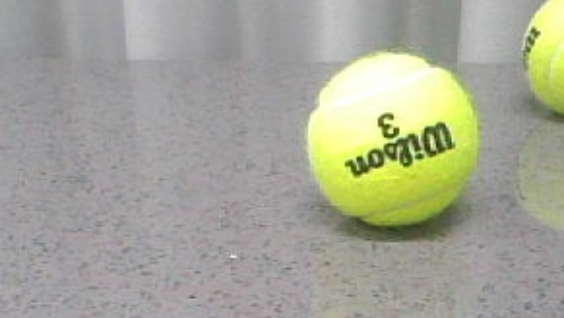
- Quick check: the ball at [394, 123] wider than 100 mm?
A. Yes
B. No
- B
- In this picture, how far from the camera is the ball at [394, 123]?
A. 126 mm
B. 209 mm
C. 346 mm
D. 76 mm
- C
